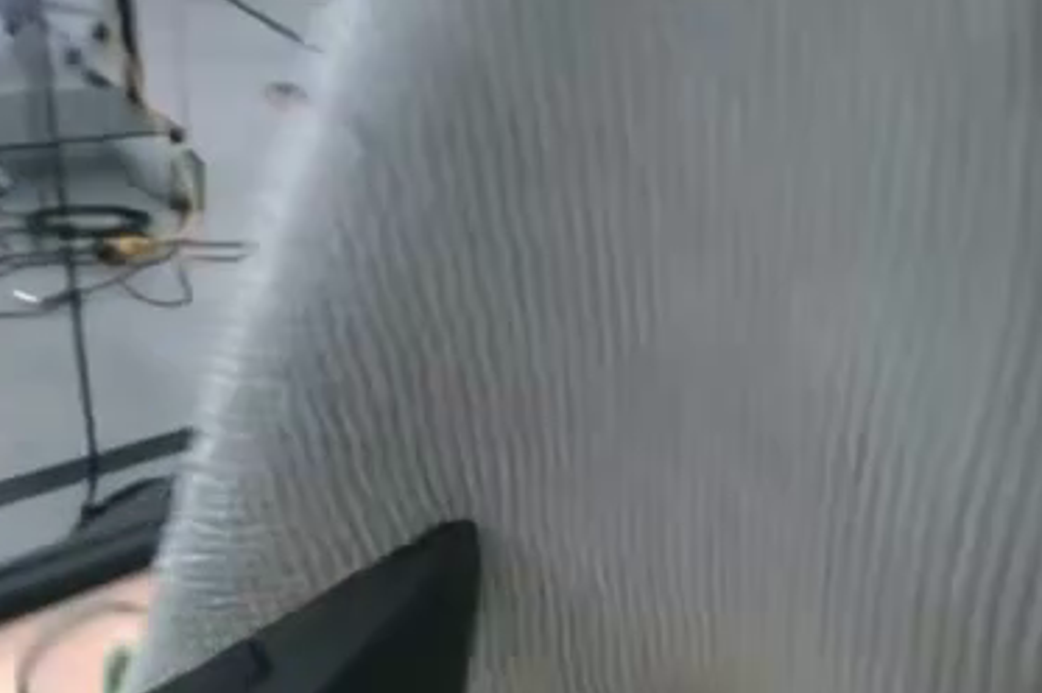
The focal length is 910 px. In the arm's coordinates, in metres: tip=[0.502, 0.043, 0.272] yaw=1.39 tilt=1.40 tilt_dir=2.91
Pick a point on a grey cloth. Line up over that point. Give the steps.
Grey cloth: at (780, 317)
Where the gripper would land: (730, 564)
Offset right in the image: about -0.005 m, after correcting for the viewing angle (in raw pixels, the point is right of the landing spot)
Offset up in the image: about -0.004 m
Image right, in the arm's axes = (cos(yaw), sin(yaw)) = (cos(1.39), sin(1.39)) = (0.180, 0.984)
Image up, in the arm's axes = (-sin(yaw), cos(yaw)) = (-0.984, 0.180)
Move = offset right * image right + offset up * image up = -0.005 * (0.180, 0.984) + (-0.004) * (-0.984, 0.180) = (0.003, -0.006) m
Goal = tip + move = (0.502, 0.043) + (0.003, -0.006) = (0.505, 0.037) m
Distance to move = sqrt(0.003^2 + (-0.006)^2) = 0.007 m
Lined up before moving (within 0.02 m)? 0.007 < 0.02, so yes
